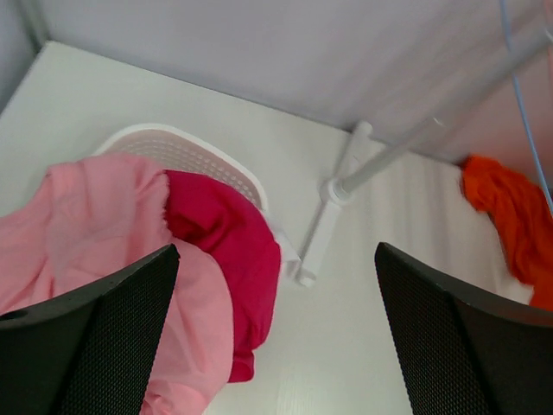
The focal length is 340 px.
farther one between pixel x=257, y=28 and pixel x=283, y=166 ... pixel x=283, y=166
the white basket at x=186, y=147 to pixel x=475, y=52 straight line (millimetres) ... 474
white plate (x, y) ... not in view
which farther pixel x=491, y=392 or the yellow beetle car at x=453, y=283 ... not in view
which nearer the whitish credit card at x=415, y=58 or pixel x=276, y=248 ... whitish credit card not found
